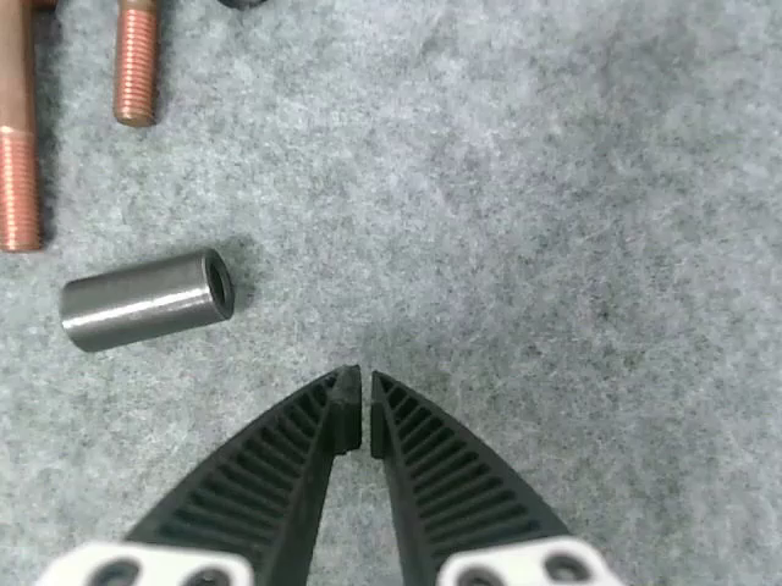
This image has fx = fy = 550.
1. I want to know how far the sleeve at column 148, row 298 is from the camera. Give it in inches. Roughly is fine.
5 inches.
